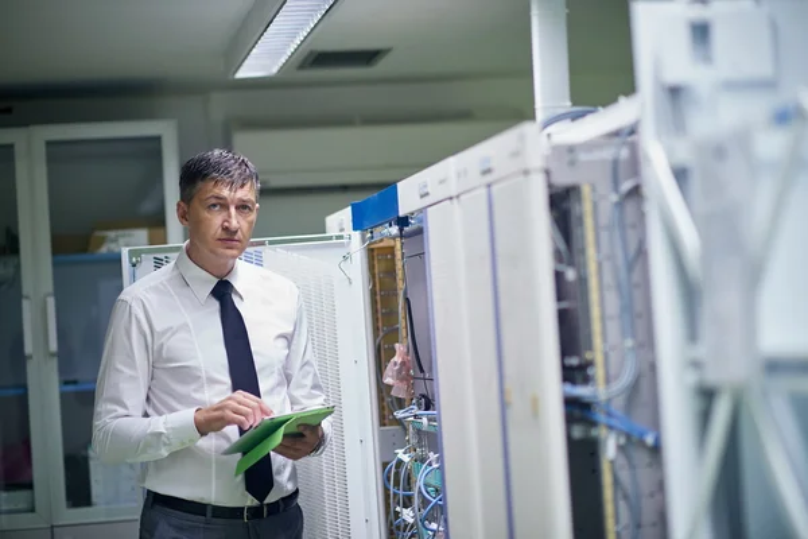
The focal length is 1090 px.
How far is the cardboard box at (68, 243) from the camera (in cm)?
544.9
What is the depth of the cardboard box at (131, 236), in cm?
540.2
